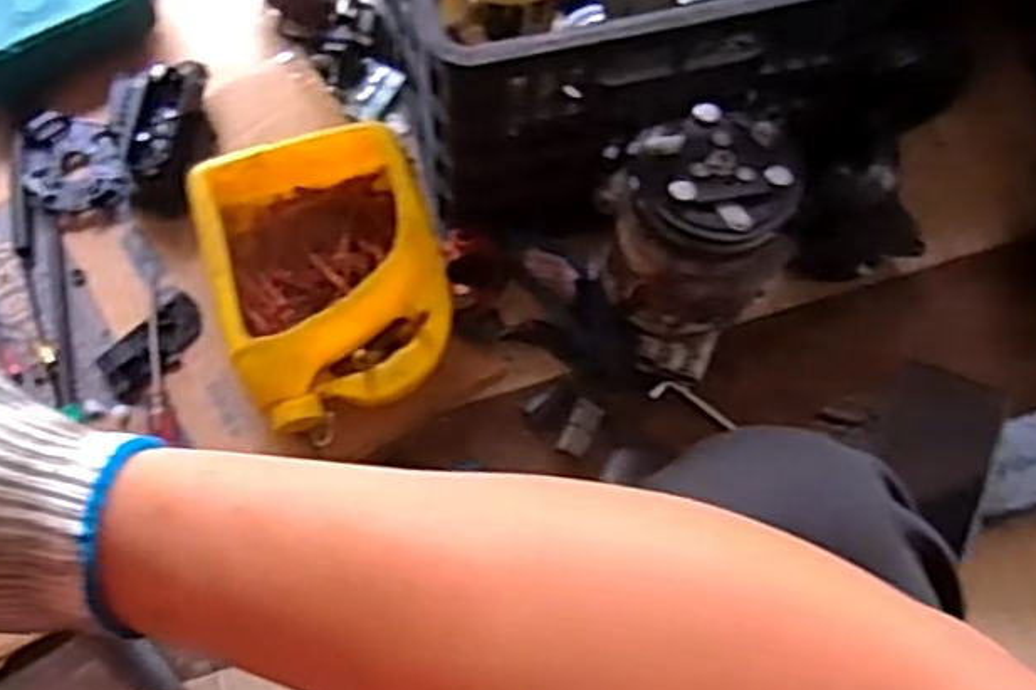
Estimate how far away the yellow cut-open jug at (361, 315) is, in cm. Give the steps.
Edge pixels: (233, 152), (319, 437)
Actual size ≈ 23.9 cm
Apparent size = √((319 - 233)² + (437 - 152)²) = 298 px
Focal length ≈ 1020 px
Depth = focal length · actual size / apparent size = 1020 · 23.9 / 298 = 81.8 cm
